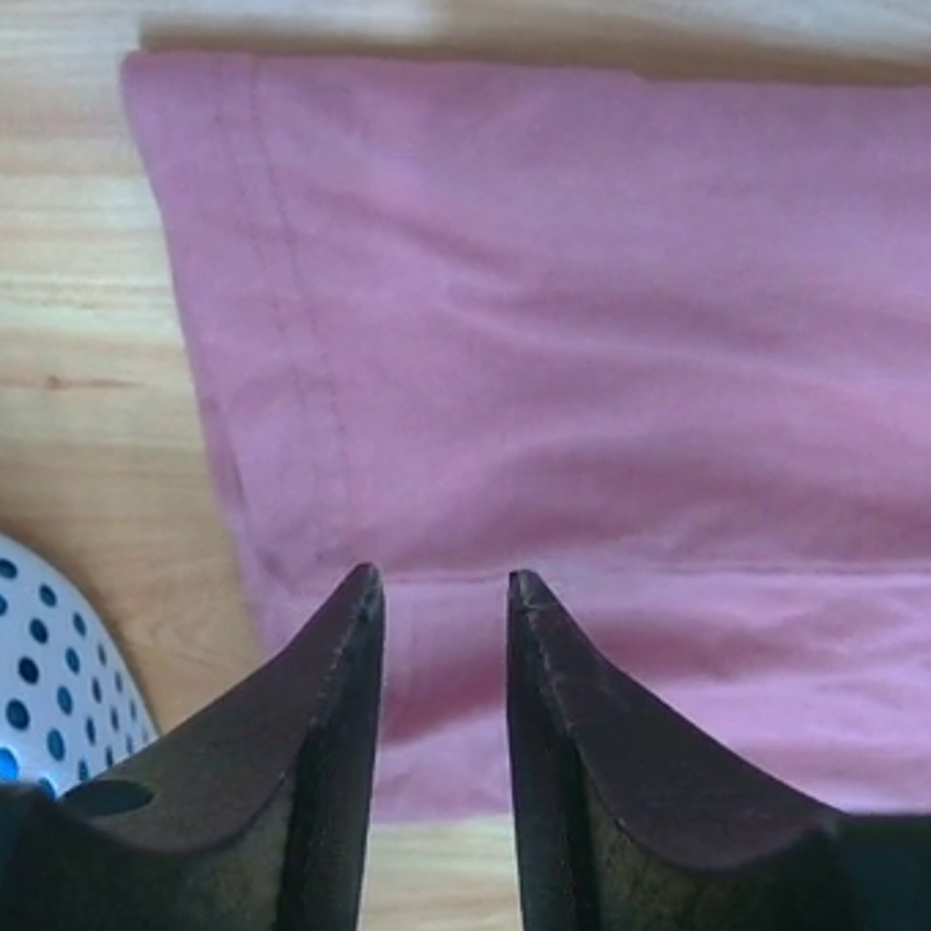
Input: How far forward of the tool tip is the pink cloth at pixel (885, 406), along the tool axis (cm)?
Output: Approx. 7.5 centimetres.
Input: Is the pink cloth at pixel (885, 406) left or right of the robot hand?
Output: Right.
